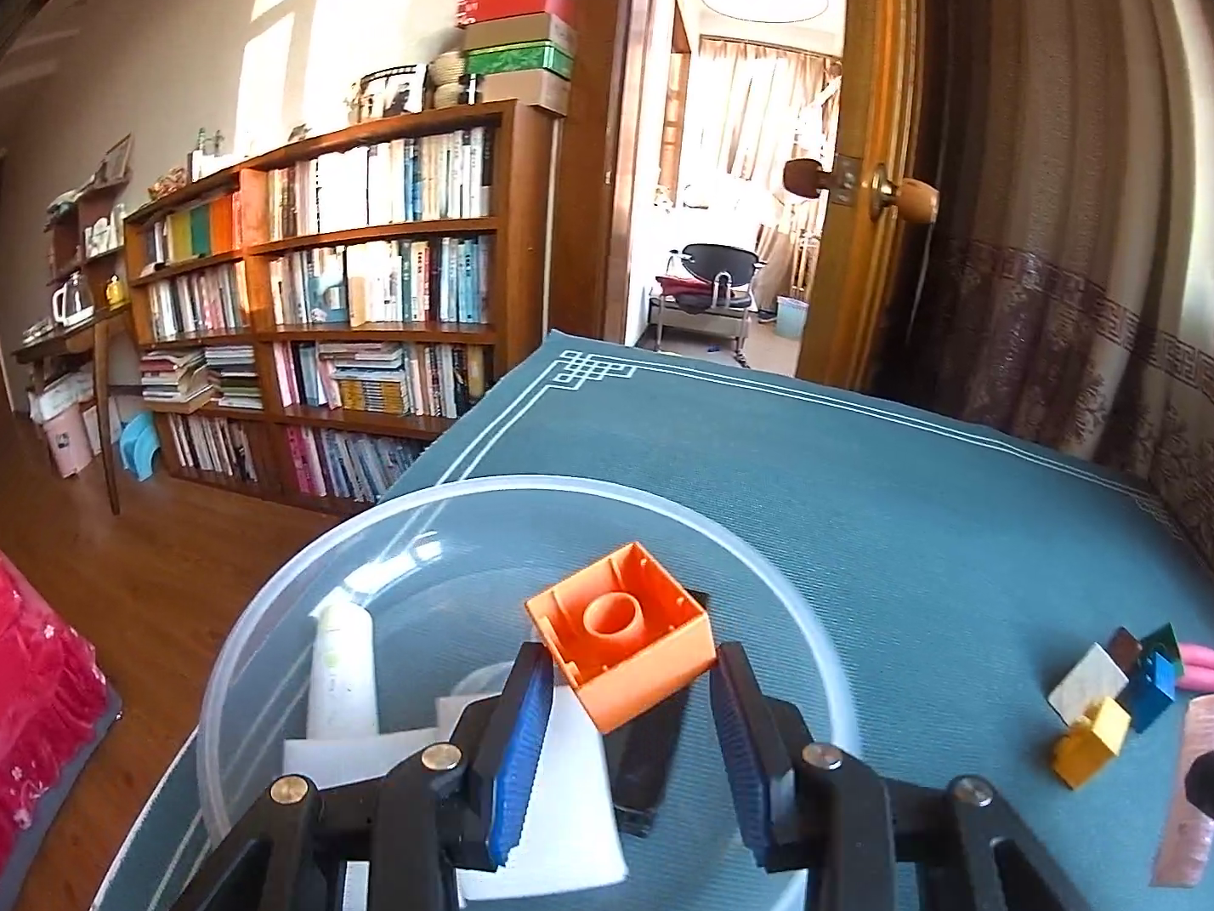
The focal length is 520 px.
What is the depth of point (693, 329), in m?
3.058
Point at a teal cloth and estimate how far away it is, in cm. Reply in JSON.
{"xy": [962, 562], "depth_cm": 27.3}
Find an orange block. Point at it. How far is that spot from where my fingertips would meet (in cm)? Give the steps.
Where the fingertips would meet: at (628, 660), depth ≈ 13.1 cm
Orange block: at (627, 635), depth ≈ 10.5 cm
Forward = object depth - fingertip depth = 10.5 - 13.1 = -2.6 cm
Right of the fingertips ≈ 0.0 cm
Down from the fingertips ≈ -1.2 cm
Distance = √(forward² + right² + down²) = √((-2.6)² + 0.0² + (-1.2)²) = 2.9 cm
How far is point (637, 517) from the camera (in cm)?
23.1
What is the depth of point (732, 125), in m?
3.310
